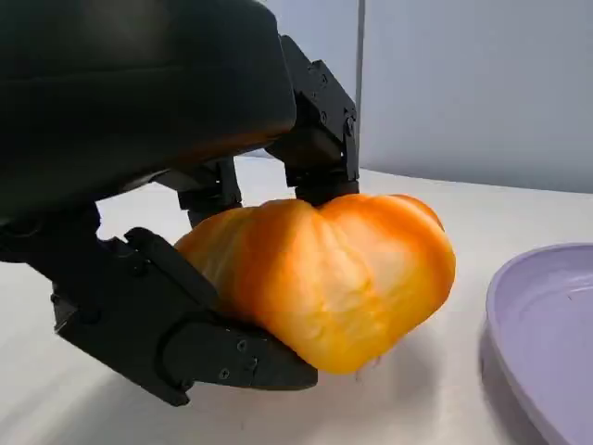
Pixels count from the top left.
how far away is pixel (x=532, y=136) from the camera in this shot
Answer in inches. Approximately 14.8 inches
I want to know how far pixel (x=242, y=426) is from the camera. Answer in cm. Approximately 14.1 centimetres
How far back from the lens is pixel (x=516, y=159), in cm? Approximately 39.3 centimetres
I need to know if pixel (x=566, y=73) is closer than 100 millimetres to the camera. No
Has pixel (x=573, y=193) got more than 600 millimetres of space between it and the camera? No
